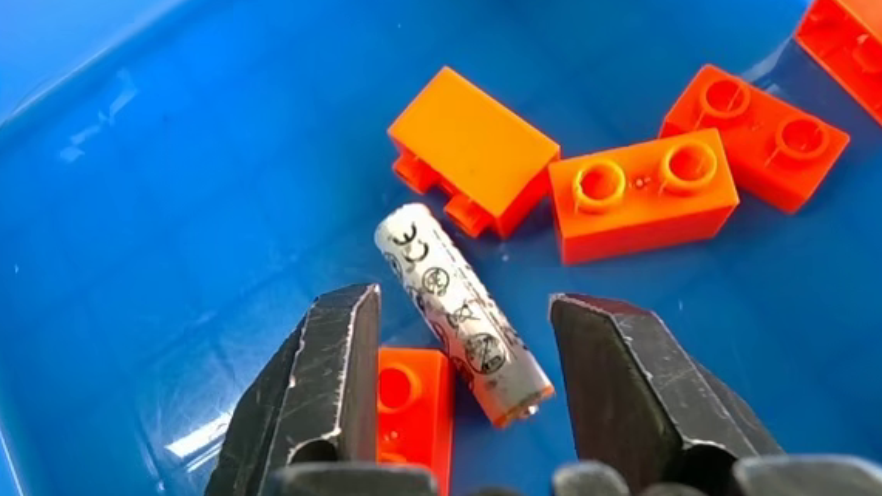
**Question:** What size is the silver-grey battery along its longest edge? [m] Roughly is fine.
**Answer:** about 0.05 metres

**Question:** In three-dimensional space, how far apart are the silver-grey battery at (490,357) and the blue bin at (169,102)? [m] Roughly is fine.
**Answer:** about 0.12 metres

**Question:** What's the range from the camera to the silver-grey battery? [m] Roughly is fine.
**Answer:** about 0.12 metres

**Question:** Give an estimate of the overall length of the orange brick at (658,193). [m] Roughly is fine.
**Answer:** about 0.03 metres

